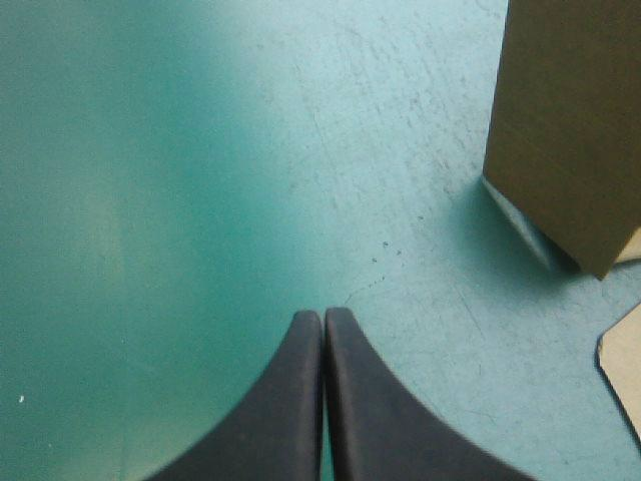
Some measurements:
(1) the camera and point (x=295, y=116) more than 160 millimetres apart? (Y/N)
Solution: Y
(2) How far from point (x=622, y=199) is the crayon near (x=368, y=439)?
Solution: No crayon visible
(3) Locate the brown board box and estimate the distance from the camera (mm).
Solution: (x=570, y=121), 223 millimetres
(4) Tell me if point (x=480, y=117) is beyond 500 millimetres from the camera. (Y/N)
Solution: N
